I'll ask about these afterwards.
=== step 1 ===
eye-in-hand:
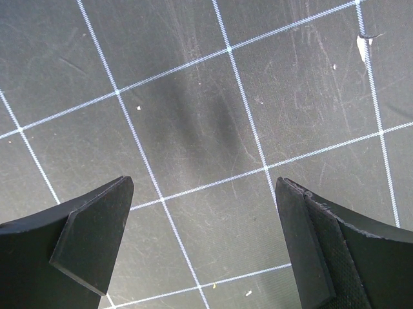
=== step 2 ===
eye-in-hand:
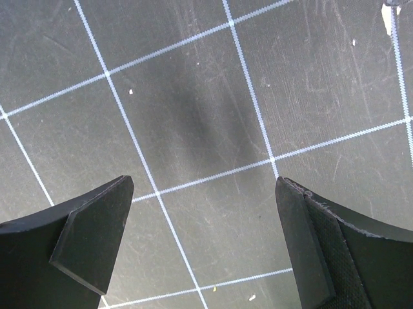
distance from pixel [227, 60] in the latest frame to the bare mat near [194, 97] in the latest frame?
3.8cm

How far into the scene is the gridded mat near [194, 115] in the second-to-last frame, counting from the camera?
22.5cm

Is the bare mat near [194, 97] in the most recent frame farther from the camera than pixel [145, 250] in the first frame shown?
no

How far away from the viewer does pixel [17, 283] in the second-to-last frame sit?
6.4cm

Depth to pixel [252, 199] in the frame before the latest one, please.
24.3cm

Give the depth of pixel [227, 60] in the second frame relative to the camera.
19.0cm

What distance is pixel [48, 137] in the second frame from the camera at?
22.2cm

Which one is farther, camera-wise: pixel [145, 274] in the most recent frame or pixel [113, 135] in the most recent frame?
pixel [145, 274] in the most recent frame

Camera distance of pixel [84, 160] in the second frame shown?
22.5cm

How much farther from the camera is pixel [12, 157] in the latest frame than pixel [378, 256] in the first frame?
17.1cm

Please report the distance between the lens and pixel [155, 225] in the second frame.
23.6cm

